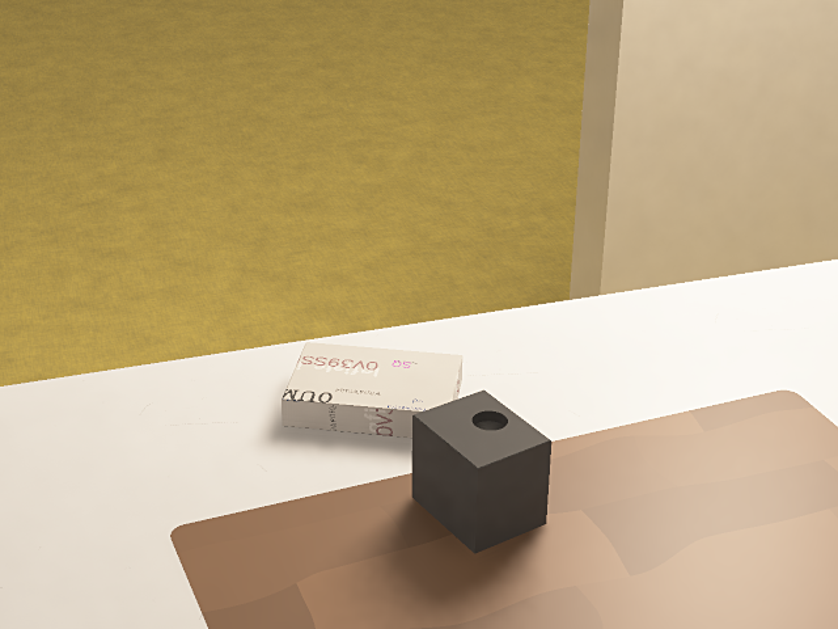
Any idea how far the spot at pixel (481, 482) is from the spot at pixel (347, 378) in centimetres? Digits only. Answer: 18
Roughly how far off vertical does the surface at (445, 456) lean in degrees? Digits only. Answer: 0
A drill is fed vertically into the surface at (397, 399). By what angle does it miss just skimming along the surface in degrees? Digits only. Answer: 90
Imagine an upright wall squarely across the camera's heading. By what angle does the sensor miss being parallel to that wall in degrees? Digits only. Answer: 29
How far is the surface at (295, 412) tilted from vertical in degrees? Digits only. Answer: 0
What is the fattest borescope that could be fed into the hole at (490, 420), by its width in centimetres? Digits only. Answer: 2
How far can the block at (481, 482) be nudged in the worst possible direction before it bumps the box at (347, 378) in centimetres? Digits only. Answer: 4
